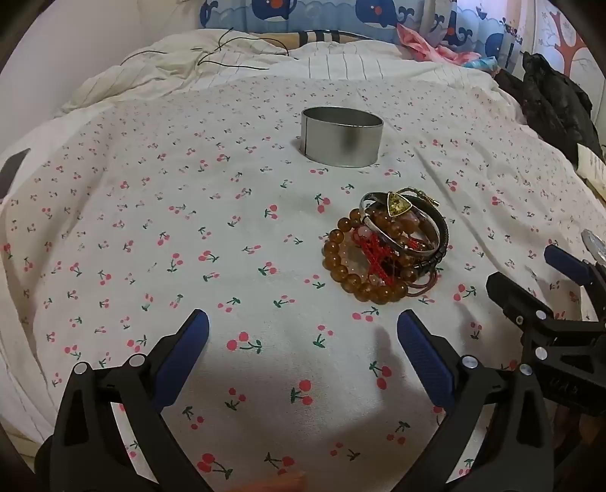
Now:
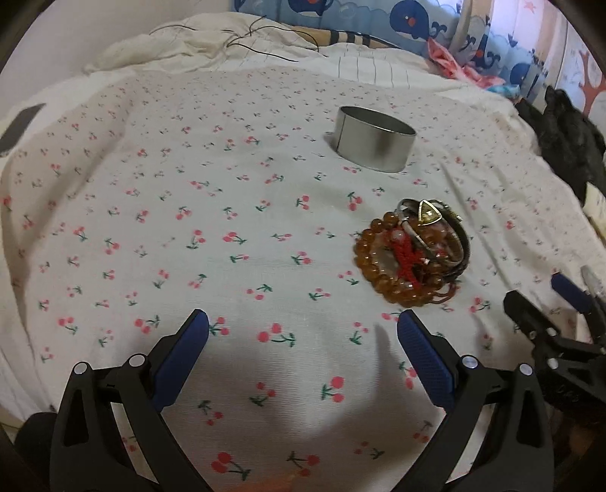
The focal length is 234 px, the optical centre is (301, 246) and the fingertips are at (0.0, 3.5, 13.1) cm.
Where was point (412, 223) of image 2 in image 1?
[378, 216]
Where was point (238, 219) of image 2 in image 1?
[211, 238]
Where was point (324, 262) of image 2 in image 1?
[290, 269]
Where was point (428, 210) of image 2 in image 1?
[396, 201]
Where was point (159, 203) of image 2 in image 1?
[142, 231]
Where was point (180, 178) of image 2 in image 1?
[159, 204]
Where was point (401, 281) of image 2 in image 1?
[373, 278]
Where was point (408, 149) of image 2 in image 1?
[378, 141]
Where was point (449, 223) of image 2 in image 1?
[423, 211]
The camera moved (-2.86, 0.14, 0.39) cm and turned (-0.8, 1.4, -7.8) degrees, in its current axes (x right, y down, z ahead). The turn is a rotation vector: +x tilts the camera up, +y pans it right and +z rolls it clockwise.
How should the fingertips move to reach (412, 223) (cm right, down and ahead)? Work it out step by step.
Same point in image 1: (378, 216)
Lens distortion: too large to triangulate
Depth ~ 16.4 cm
Right of the camera ~ 8.5 cm
Down from the camera ~ -1.8 cm
From the fingertips = (right, down, depth) - fingertips = (8.5, -1.8, 16.4) - (0.0, 3.5, 13.1) = (8.5, -5.3, 3.3) cm
Would closing now pinch that exact spot? no
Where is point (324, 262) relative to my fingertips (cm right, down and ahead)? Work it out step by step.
Same point in image 1: (290, 269)
Lens distortion: small
Corrected for the turn = (290, 269) rotated by (0.8, -1.4, 7.8) degrees = (281, 264)
Parallax in x = 281 - 324 = -43 px
Pixels from centre = 281 - 301 = -20 px
Depth = (focal length * move right - pixels from centre * move ahead) / parallax = (234 * (-2.86) - (-20) * 0.39) / (-43) = (-669.24 - (-7.8)) / (-43) = -661.44 / (-43) = 15.4 cm
Right of the camera = (x - centre x) * depth / focal length = (324 - 301) * 15.4 / 234 = 1.5 cm
Down from the camera = (y - centre y) * depth / focal length = (262 - 246) * 15.4 / 234 = 1.1 cm
From the fingertips = (right, down, depth) - fingertips = (1.5, 1.1, 15.4) - (0.0, 3.5, 13.1) = (1.5, -2.4, 2.3) cm
Would closing now pinch that exact spot? no
